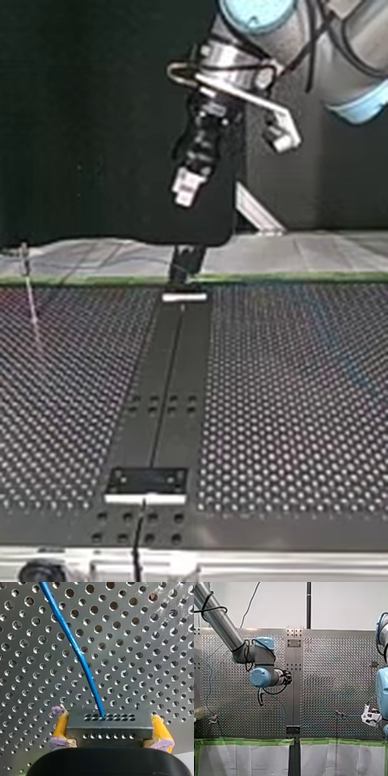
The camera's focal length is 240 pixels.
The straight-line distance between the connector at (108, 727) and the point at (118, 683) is 18.0cm.
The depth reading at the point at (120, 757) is 8.6cm.
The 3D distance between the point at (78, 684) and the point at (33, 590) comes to 11.3cm.
